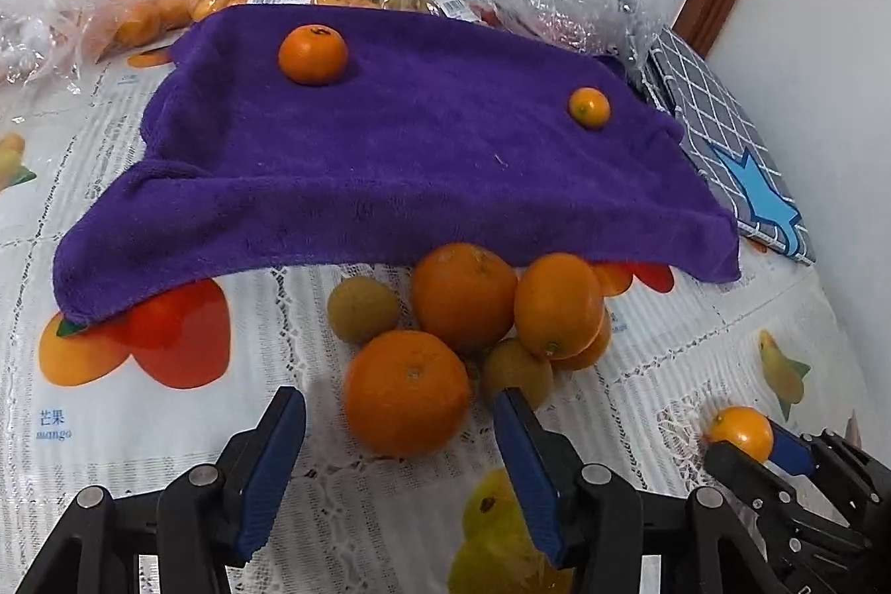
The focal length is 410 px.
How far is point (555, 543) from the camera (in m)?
0.063
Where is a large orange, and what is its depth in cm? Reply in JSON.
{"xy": [406, 404], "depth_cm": 10.8}
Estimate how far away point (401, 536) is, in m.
0.113
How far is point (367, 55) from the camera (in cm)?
26.2
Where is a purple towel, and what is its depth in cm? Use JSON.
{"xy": [446, 135], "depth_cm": 22.3}
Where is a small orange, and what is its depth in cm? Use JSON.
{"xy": [314, 54], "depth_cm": 20.7}
